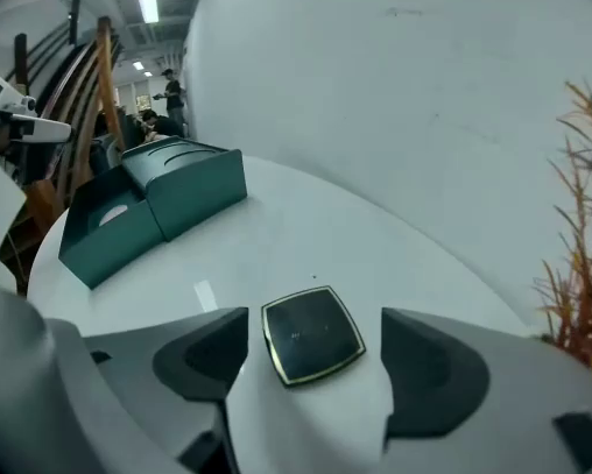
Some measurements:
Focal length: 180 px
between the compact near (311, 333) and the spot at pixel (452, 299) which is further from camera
The spot at pixel (452, 299)
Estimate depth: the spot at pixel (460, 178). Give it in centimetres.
Approximately 16.3 cm
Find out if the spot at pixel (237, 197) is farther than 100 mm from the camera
Yes
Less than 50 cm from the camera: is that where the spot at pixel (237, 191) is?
Yes
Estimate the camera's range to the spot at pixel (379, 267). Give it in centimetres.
Approximately 19.2 cm
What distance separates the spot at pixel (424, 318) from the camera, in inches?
Approximately 2.4 in
